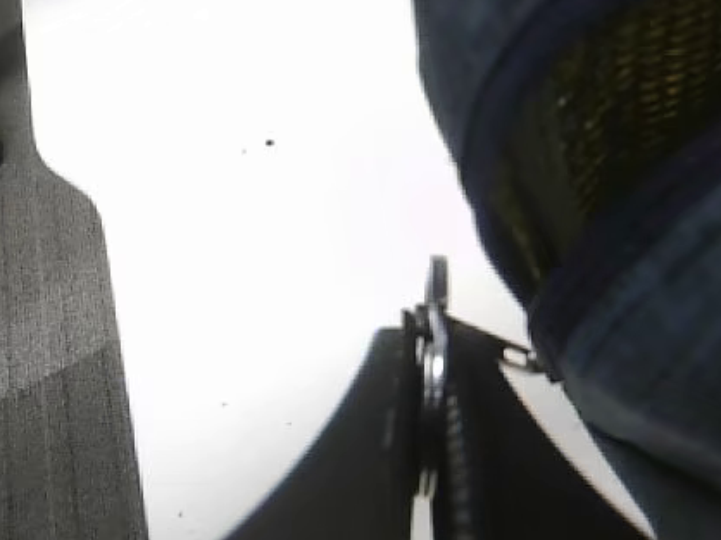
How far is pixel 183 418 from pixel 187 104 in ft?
0.45

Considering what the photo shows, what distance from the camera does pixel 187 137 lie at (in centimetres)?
34.5

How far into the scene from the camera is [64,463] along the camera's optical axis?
4.283 ft

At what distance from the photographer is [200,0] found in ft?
1.26

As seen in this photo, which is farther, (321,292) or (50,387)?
(50,387)

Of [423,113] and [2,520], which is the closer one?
[423,113]

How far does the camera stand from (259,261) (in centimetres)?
30.2

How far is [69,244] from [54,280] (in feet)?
0.22

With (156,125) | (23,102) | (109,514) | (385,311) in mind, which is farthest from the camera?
(23,102)

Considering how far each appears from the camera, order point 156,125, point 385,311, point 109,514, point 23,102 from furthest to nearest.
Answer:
point 23,102 > point 109,514 > point 156,125 > point 385,311

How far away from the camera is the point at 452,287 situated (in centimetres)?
26.8

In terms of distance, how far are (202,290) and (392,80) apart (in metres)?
0.10

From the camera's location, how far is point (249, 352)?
0.939 feet

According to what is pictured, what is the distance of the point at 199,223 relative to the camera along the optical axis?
1.054 feet

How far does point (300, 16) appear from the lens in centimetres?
35.4

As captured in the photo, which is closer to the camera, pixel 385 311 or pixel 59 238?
pixel 385 311

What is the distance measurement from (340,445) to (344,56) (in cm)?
26.6

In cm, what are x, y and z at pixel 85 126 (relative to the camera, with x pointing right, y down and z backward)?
(-11.7, -6.2, -37.1)

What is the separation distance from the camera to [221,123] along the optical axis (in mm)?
341

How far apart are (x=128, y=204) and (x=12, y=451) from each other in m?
1.14

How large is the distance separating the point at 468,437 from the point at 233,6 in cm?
32.1

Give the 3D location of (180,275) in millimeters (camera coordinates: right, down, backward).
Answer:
(-65, 2, -313)

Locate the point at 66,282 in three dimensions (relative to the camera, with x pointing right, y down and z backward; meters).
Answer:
(-0.485, 0.017, -1.466)
